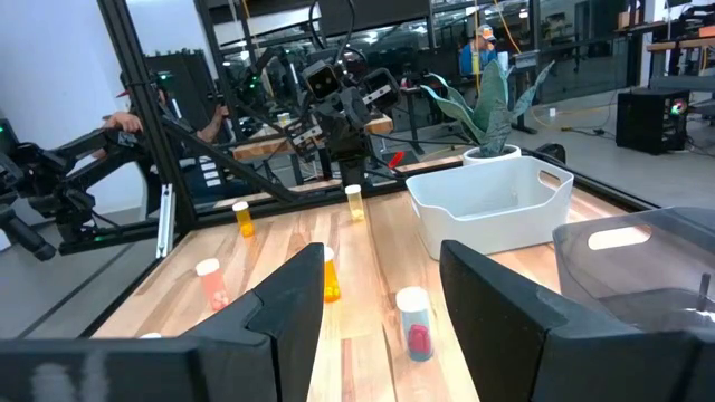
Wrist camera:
- Point <35, 65> further away than point <438, 343>? Answer yes or no.
- yes
- Point <606, 326> further away than point <649, 259>? Answer yes or no.
- no
- Point <483, 371> further away than point <393, 27>? Answer yes or no.
- no
- Check whether the distance from the camera to point <609, 155> is below 1900 millimeters. Answer yes or no.
- no
